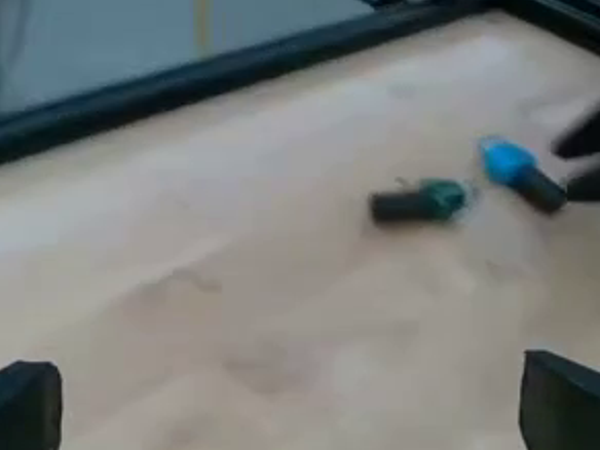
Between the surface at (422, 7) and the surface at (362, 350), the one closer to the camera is the surface at (362, 350).
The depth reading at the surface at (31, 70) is 80.4 inches.
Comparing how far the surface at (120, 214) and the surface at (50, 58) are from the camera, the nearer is the surface at (120, 214).
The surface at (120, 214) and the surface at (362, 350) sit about 5.3 inches from each other.
